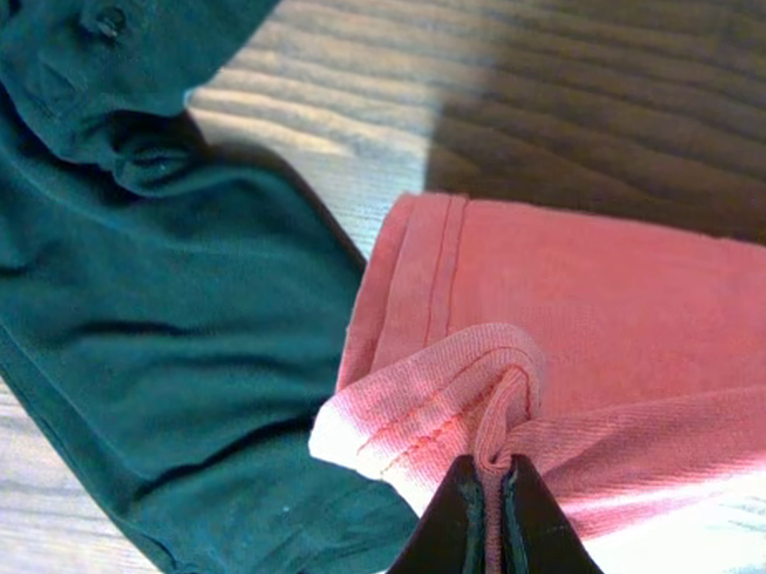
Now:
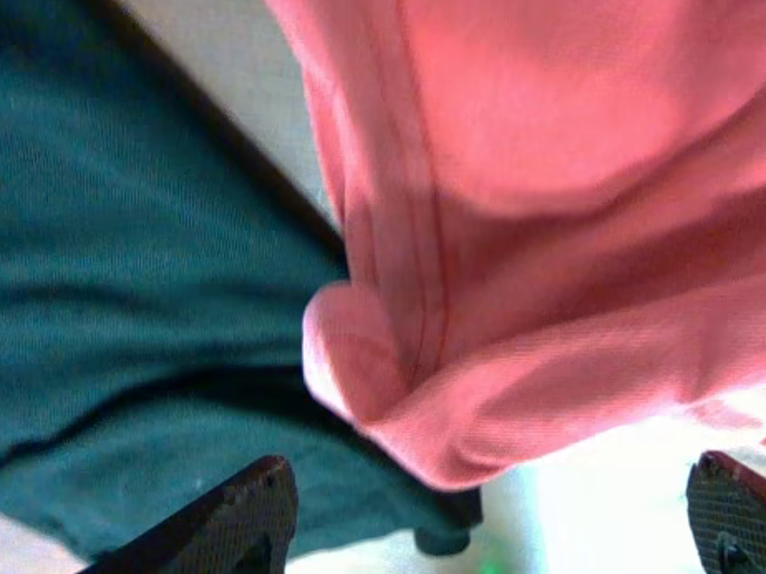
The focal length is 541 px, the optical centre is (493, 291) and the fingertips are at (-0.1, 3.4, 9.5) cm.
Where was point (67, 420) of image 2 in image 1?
[217, 449]
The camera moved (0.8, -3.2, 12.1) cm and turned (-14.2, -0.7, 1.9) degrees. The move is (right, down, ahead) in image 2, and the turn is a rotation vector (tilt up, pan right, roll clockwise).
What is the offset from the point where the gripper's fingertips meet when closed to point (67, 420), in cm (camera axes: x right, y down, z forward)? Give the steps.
Same point in image 1: (217, 449)
Lens distortion: small
Corrected for the turn = (217, 449) rotated by (14.2, 0.7, -1.9) degrees = (239, 319)
Parallax in x = 239 - 67 = 172 px
Pixels from centre = 239 - 493 = -254 px
Depth = (focal length * move right - pixels from centre * move ahead) / parallax = (541 * 0.8 - (-254) * 12.1) / 172 = (432.8 - (-3073.4)) / 172 = 3506.2 / 172 = 20.4 cm
Right of the camera ≈ -16.4 cm
Down from the camera ≈ 4.9 cm
Offset = (right, down, depth) - fingertips = (-16.4, 4.9, 20.4) - (-0.1, 3.4, 9.5) = (-16.3, 1.5, 10.9) cm
Between the fingers? no
